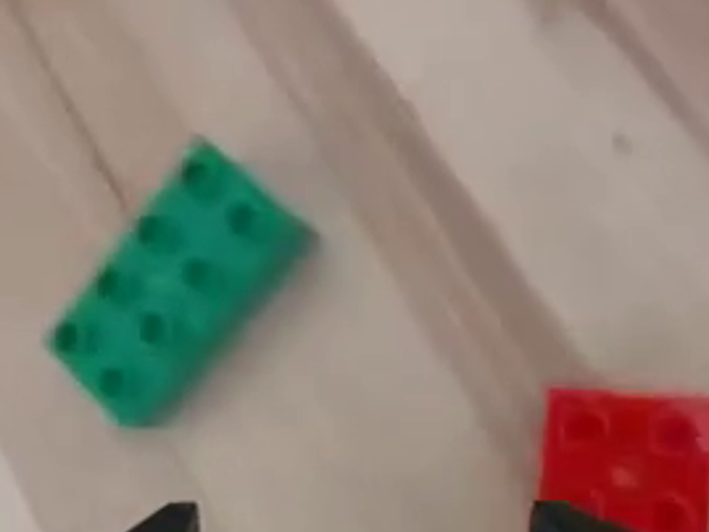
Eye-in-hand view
Question: What's the depth to the red block near (x=628, y=441)?
Answer: 16.6 cm

Question: Estimate the true distance between the small green block near (x=206, y=254) and the red block near (x=628, y=441).
Answer: 10.0 cm

Question: Grasp planning: width of the small green block near (x=206, y=254)?
Answer: 3.5 cm

Question: What is the distance between the camera and the small green block near (x=206, y=254)?
Answer: 19.8 cm

Question: Length of the small green block near (x=206, y=254) (longest side)?
Answer: 6.4 cm

